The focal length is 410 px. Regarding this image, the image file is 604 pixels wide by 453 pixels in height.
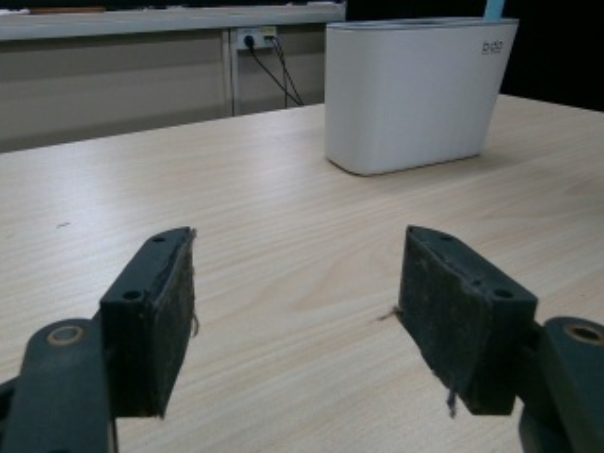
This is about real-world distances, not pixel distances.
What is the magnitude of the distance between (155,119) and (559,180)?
4.892 ft

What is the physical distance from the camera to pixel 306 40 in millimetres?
1747

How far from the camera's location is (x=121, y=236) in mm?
252

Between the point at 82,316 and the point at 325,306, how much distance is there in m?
0.117

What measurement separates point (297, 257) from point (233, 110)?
159.9 cm

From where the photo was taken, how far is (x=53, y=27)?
1215 millimetres

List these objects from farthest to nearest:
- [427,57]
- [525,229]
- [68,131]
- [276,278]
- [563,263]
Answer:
[68,131]
[427,57]
[525,229]
[563,263]
[276,278]

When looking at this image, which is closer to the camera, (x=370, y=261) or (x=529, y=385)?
(x=529, y=385)

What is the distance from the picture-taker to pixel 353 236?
259 mm

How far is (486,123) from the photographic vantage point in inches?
14.60

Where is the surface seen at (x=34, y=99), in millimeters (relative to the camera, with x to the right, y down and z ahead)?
(-893, -427, 1290)

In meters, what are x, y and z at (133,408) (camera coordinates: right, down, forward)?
(-0.030, 0.032, 0.069)

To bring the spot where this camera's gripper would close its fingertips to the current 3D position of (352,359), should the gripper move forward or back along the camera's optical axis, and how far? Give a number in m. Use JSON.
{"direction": "forward", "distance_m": 0.059}

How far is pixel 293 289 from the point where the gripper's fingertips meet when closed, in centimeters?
10.2

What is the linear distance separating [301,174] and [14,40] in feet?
4.400

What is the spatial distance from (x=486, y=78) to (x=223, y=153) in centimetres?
23.4

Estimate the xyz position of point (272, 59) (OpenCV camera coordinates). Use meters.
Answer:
(-0.125, -0.696, 1.700)

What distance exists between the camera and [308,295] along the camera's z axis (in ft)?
0.685

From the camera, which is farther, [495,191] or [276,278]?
[495,191]

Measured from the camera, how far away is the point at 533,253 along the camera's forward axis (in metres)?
0.248

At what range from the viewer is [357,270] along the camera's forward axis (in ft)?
0.750

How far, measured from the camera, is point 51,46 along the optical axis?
125.6cm

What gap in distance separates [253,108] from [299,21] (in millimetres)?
389

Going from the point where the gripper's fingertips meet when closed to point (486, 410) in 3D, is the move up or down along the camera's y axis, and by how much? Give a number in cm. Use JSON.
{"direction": "down", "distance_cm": 2.6}

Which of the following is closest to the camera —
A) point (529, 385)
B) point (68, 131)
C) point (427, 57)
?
point (529, 385)

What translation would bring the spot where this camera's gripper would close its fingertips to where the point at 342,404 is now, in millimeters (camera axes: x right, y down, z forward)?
(15, 59, 40)

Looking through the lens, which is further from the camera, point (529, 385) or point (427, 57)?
point (427, 57)
